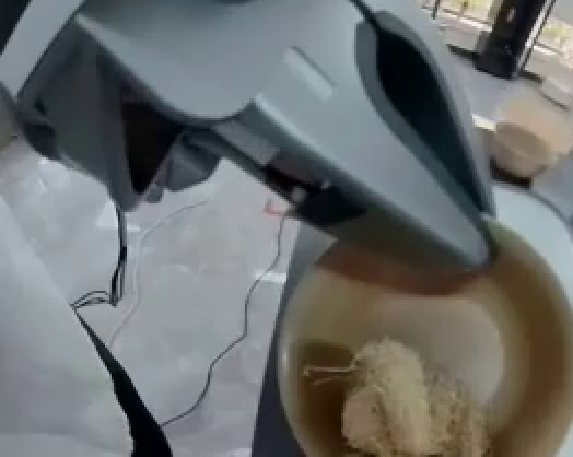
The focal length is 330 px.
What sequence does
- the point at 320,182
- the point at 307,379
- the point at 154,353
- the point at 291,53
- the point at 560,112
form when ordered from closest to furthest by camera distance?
the point at 291,53 < the point at 320,182 < the point at 307,379 < the point at 154,353 < the point at 560,112

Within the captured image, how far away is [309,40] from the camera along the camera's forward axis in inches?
3.44

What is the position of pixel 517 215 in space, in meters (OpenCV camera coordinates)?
(0.321, -0.031, 0.396)

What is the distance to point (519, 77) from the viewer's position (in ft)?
9.97

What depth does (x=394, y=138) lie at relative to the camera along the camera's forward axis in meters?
0.10

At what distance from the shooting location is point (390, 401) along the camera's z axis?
8.9cm

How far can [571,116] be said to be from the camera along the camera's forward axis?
8.294 feet

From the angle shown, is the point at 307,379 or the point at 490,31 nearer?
the point at 307,379

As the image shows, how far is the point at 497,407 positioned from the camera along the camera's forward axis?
3.91 inches

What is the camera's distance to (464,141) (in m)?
0.12

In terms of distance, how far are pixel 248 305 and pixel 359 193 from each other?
3.645 feet

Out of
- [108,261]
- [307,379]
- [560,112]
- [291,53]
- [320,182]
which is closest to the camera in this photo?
[291,53]

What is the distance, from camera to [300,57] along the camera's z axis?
0.09m

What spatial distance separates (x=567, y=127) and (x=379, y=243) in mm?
3518

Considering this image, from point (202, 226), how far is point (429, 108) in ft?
4.50

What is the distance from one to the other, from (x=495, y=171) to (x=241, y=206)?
1168 mm

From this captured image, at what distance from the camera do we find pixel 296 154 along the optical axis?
0.283 ft

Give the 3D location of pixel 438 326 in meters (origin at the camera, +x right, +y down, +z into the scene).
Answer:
(0.062, 0.041, 0.124)

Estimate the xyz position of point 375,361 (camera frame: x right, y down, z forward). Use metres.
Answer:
(0.027, 0.044, 0.101)

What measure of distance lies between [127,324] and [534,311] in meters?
1.25

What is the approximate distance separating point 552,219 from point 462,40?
12.406ft

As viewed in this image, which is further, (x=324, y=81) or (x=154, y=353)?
(x=154, y=353)
